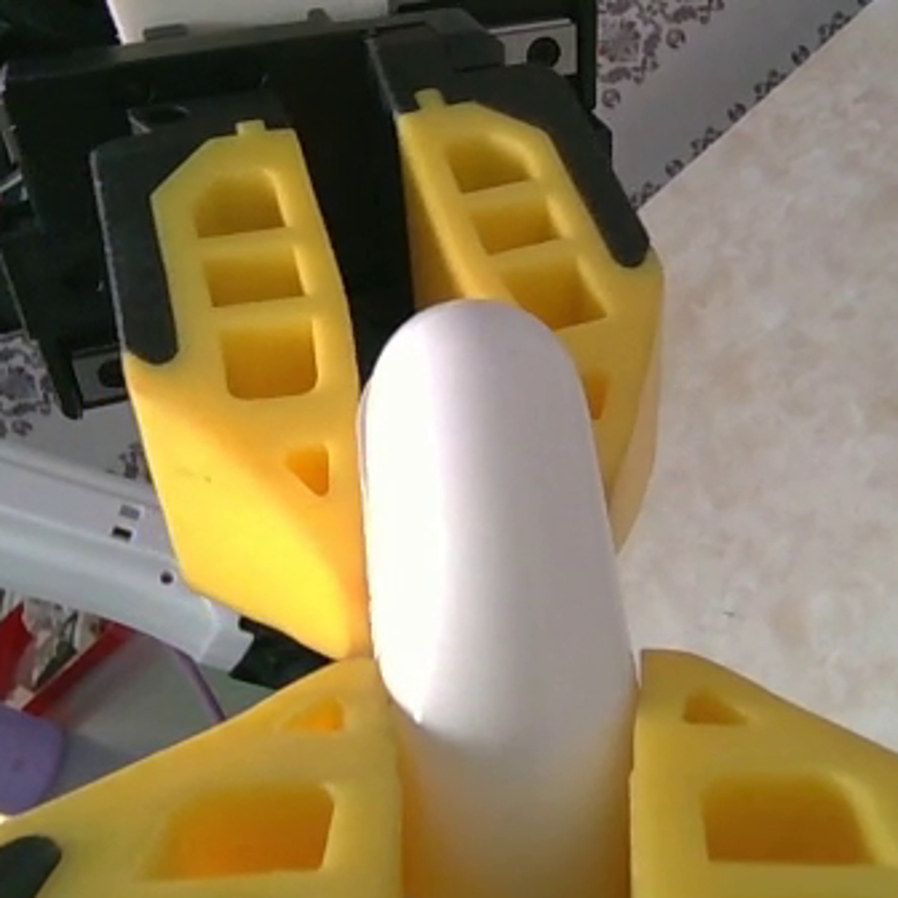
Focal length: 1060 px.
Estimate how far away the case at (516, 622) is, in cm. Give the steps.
Actual size ≈ 2.1 cm
Edge pixels: (372, 642), (621, 609)
Size in pixels = √((621 - 372)² + (642 - 609)²) = 251 px
Distance from the camera = focal length × actual size / size in pixels = 1060 × 2.1 / 251 = 8.9 cm
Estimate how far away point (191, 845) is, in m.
0.070
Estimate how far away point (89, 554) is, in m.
0.433
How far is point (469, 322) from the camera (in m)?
0.099
